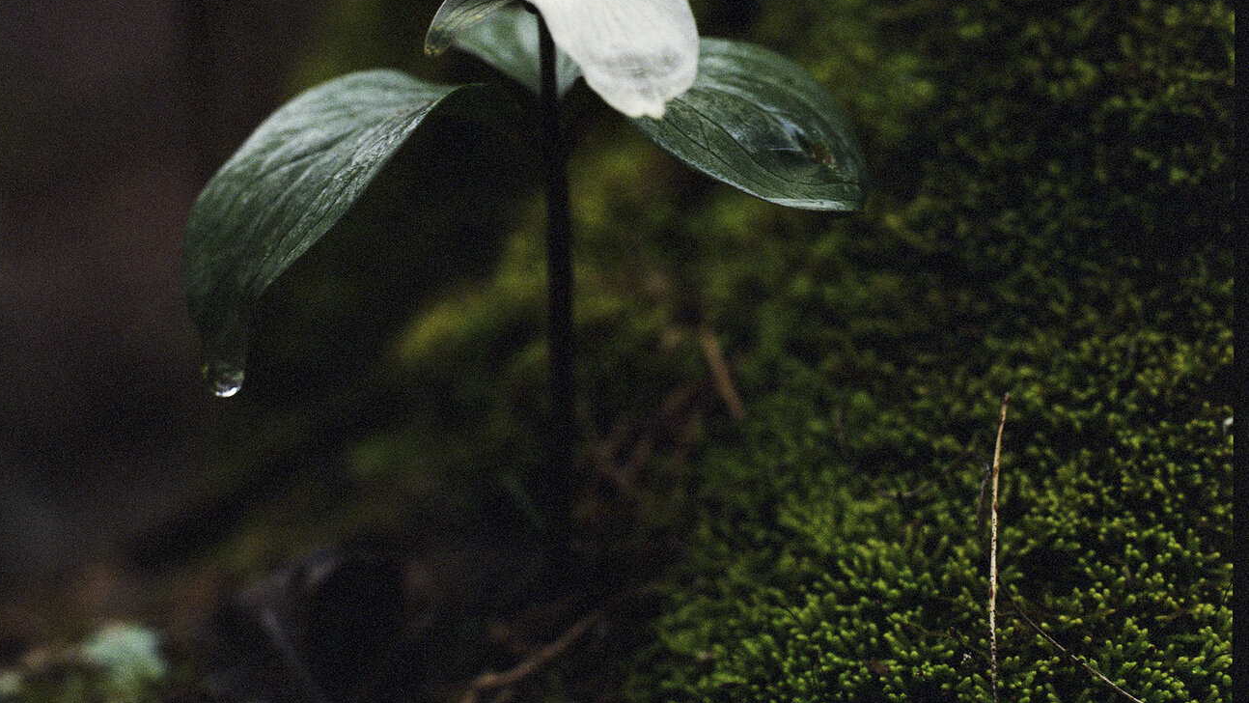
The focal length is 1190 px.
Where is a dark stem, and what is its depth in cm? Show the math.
Position in the image: (558, 277)
Edges: (541, 19), (563, 531)
Apparent size = sqrt((563 - 541)^2 + (531 - 19)^2) = 512 px
Actual size: about 13.0 cm
Depth = focal length * actual size / apparent size = 1190 * 13.0 / 512 = 30.2 cm
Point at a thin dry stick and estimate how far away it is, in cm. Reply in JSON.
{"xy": [992, 646], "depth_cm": 27.3}
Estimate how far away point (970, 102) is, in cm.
36.7
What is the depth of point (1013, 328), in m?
0.336
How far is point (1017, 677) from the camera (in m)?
0.271
